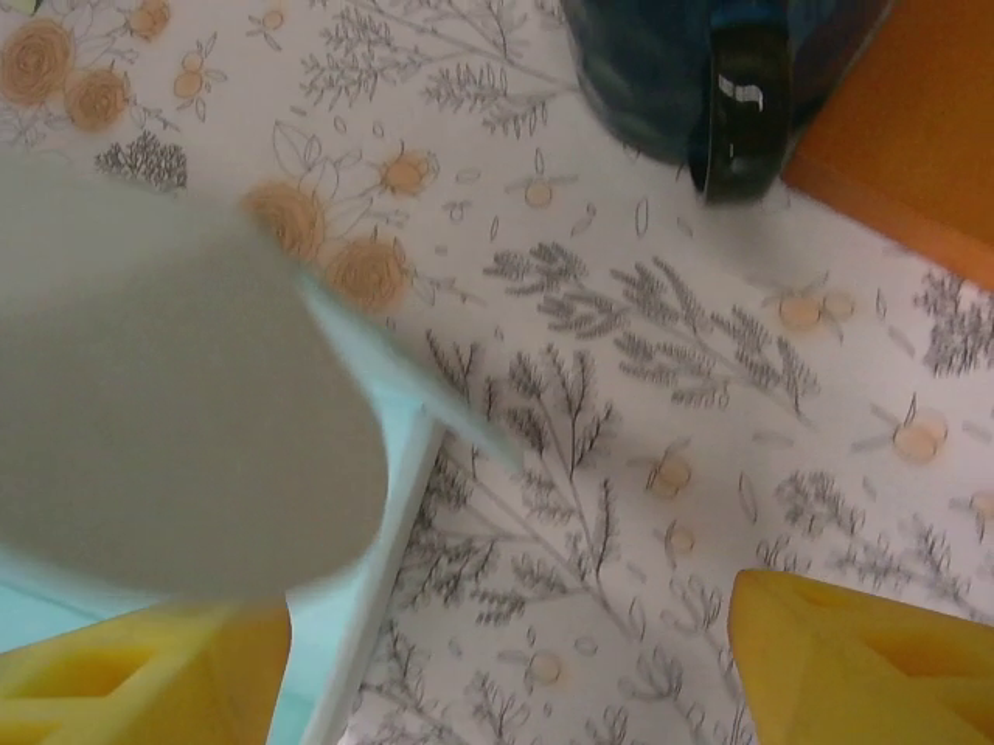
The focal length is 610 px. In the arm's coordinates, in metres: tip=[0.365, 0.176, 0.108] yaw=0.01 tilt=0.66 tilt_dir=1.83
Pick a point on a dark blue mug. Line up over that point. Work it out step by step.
Dark blue mug: pixel (761, 62)
Where the gripper would land: (564, 547)
Gap right in the image ≈ 0.049 m
Gap up in the image ≈ 0.097 m
Image right, in the arm's axes = (cos(yaw), sin(yaw)) = (cos(0.01), sin(0.01)) = (1.000, 0.010)
Image up, in the arm's axes = (-sin(yaw), cos(yaw)) = (-0.010, 1.000)
Move = gap right × image right + gap up × image up = 0.049 × (1.000, 0.010) + 0.097 × (-0.010, 1.000) = (0.048, 0.097) m
Target = tip + move = (0.365, 0.176) + (0.048, 0.097) = (0.413, 0.273) m
Distance to move = √(0.048² + 0.097²) = 0.108 m
Already lined up (within 0.02 m)? 0.108 ≥ 0.02, so no
